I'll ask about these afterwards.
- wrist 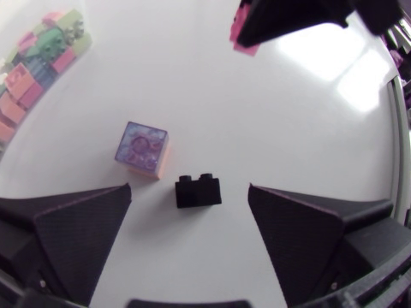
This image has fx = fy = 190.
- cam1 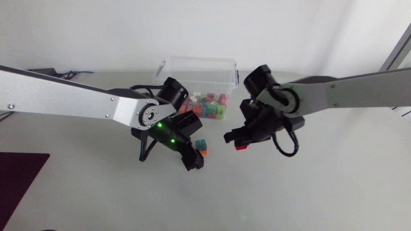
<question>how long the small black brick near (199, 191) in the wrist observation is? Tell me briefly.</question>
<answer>Around 3.1 cm long.</answer>
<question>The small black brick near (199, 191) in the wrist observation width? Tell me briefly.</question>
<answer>Just about 1.9 cm.</answer>
